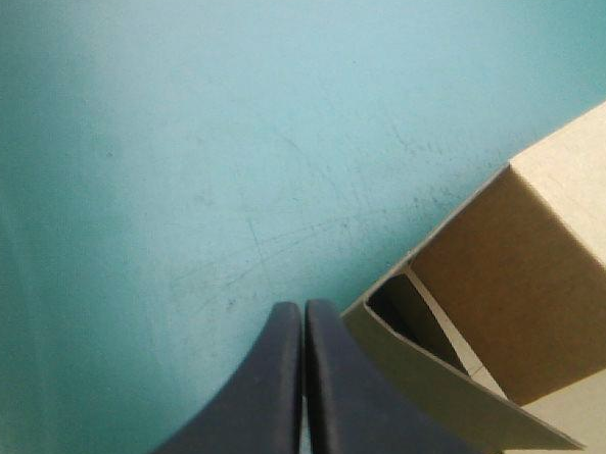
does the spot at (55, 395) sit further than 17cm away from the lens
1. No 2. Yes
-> 2
